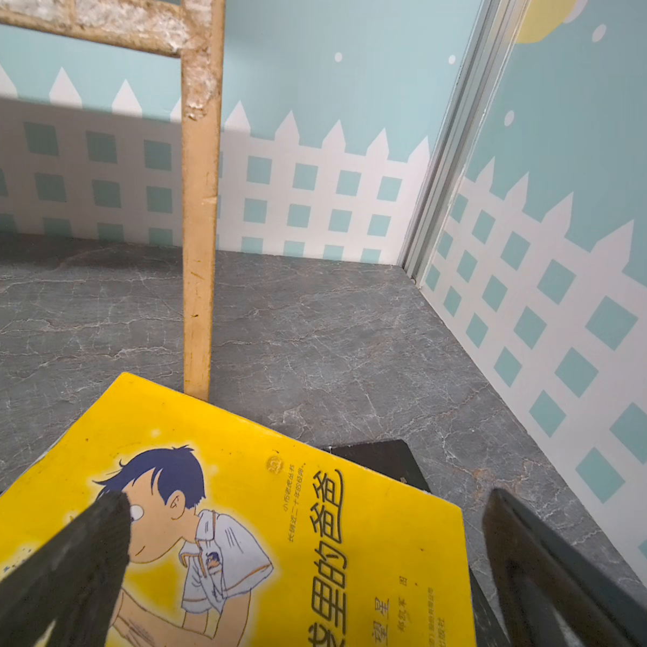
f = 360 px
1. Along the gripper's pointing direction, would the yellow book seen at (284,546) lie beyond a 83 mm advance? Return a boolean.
false
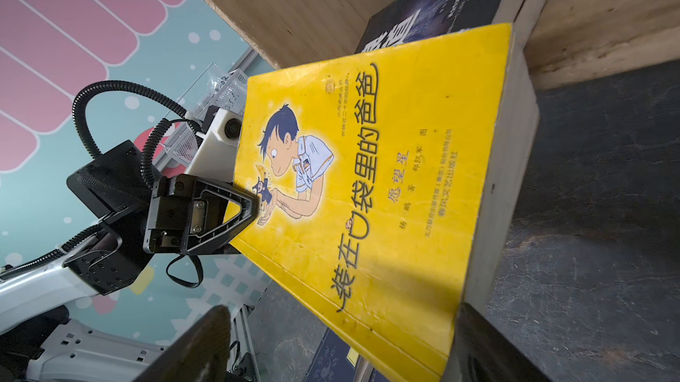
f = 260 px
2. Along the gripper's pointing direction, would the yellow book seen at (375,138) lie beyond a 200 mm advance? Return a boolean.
false
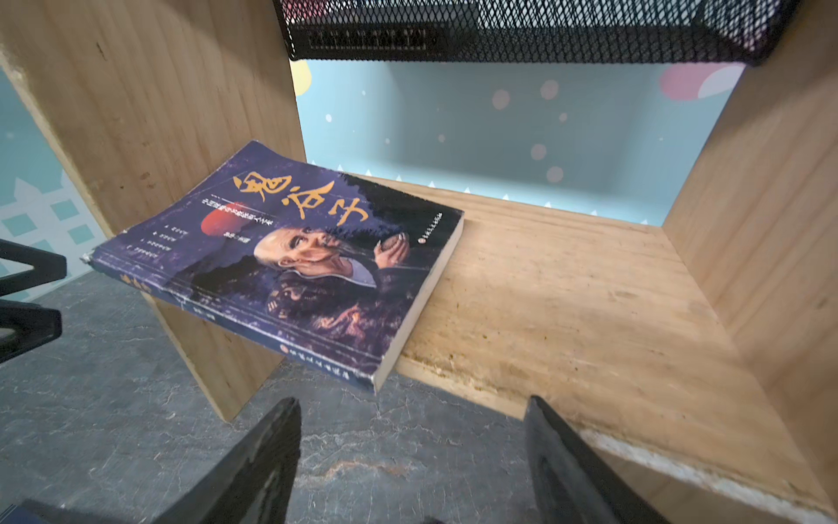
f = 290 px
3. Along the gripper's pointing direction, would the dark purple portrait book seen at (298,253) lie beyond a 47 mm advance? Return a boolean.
true
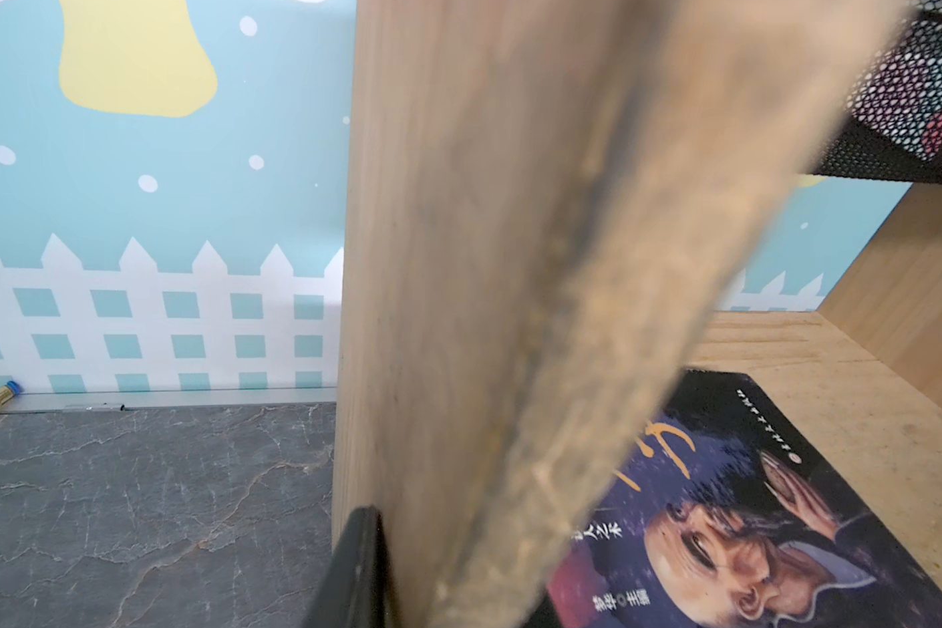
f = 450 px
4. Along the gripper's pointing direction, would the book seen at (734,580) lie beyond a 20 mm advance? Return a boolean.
true
